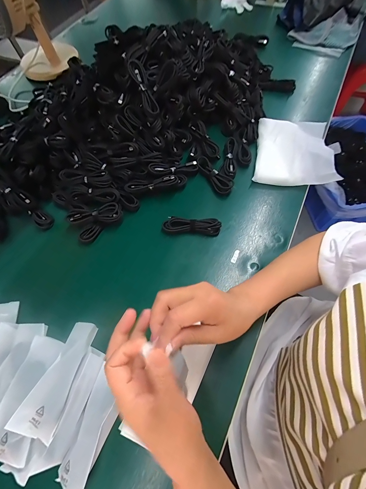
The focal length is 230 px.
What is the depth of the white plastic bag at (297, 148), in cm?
52.1
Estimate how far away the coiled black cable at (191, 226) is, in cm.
45.6
